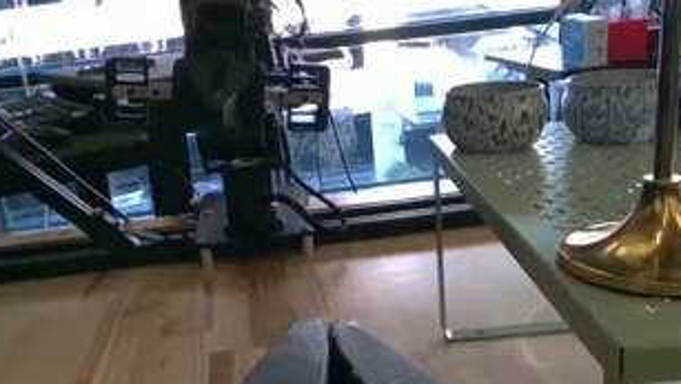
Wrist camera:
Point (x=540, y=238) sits 29.9 centimetres from the camera.
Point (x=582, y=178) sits 37.7 centimetres from the camera.
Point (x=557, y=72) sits 241.3 centimetres from the camera.
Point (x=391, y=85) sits 369.4 centimetres from the camera.
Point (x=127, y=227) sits 76.7 centimetres from the camera.
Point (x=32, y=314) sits 65.0 centimetres from the camera.
